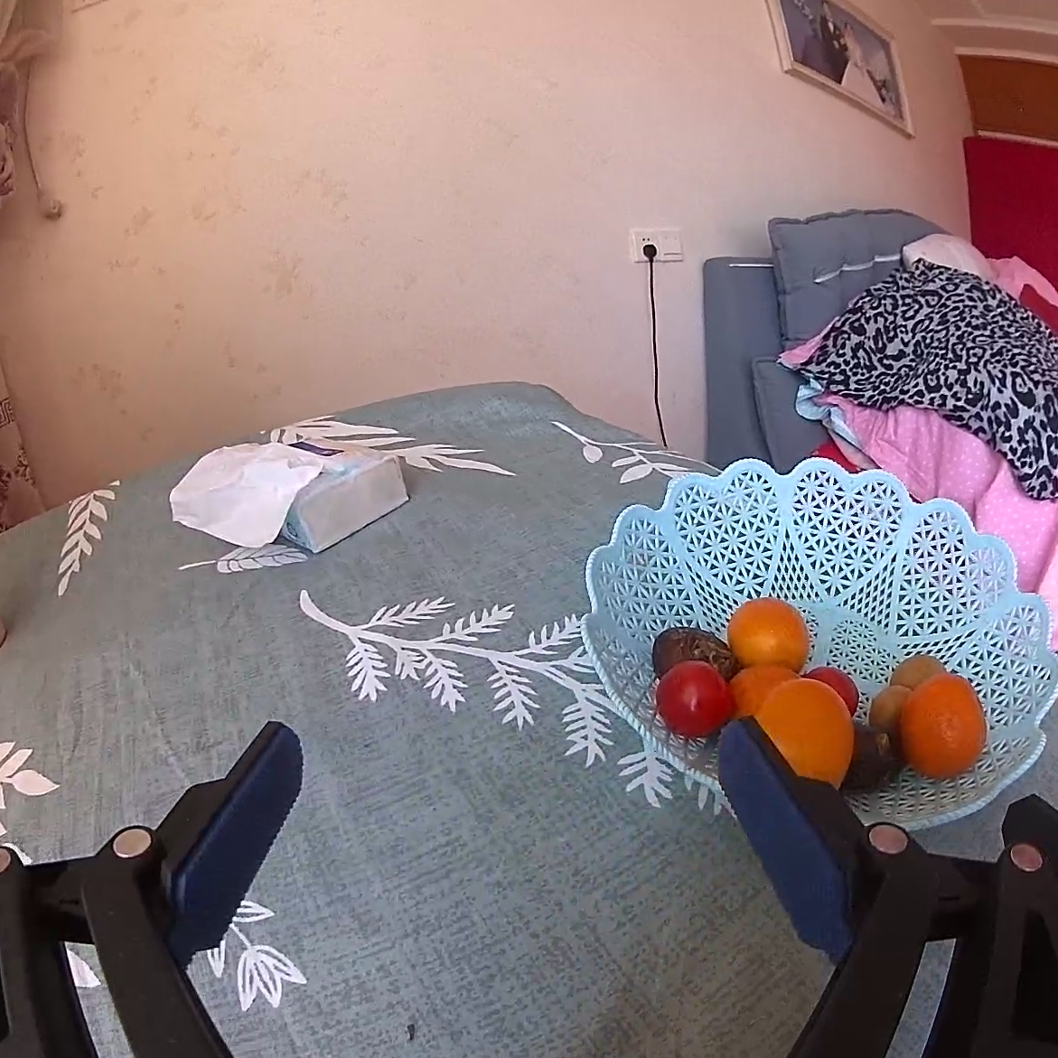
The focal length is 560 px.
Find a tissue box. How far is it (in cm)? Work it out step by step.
Position in the image: (361, 485)
Endpoints: (343, 539), (349, 448)
Size in pixels = √((349 − 343)² + (539 − 448)²) = 91 px
Real size ≈ 6.5 cm
Depth = focal length × real size ÷ size in pixels = 560 × 6.5 ÷ 91 = 40.0 cm
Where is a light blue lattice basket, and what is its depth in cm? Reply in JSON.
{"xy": [888, 579], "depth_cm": 24.7}
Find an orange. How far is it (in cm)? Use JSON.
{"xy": [803, 717], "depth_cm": 15.1}
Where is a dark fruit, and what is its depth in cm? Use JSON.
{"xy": [678, 644], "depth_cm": 22.3}
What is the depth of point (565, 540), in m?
0.356
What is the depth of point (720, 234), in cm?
131.4
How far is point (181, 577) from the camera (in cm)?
35.8
